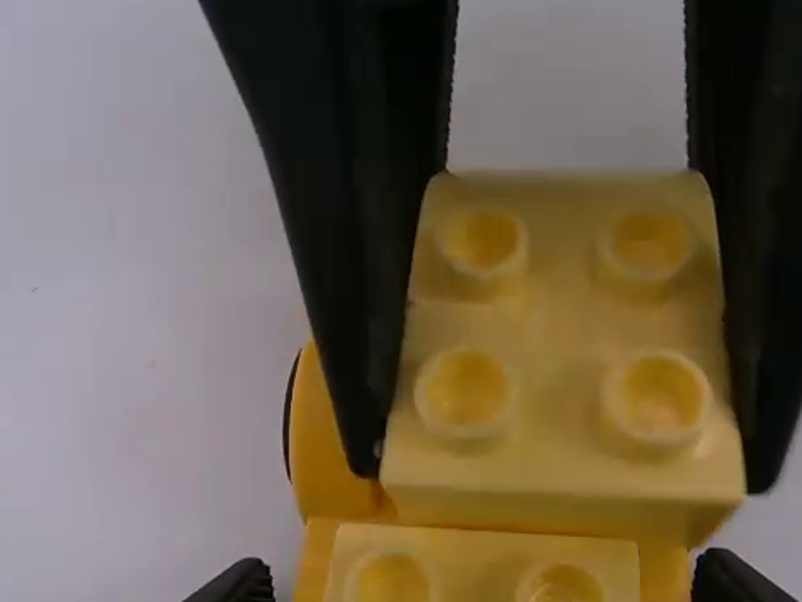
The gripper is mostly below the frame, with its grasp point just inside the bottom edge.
(1) What's the range from the camera to the studded yellow brick at pixel (562, 348) (centimetres)?
Solution: 6.4
(2) I need to line up with the studded yellow brick at pixel (562, 348). How far sideways (centimetres)? Positive means right.
Solution: +0.8
